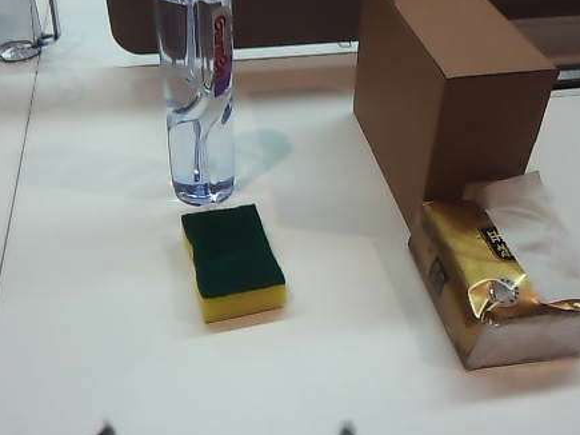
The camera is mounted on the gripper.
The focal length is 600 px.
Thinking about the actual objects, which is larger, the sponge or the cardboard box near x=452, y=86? the cardboard box
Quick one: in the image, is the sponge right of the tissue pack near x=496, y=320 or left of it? left
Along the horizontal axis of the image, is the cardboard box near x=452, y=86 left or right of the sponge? right
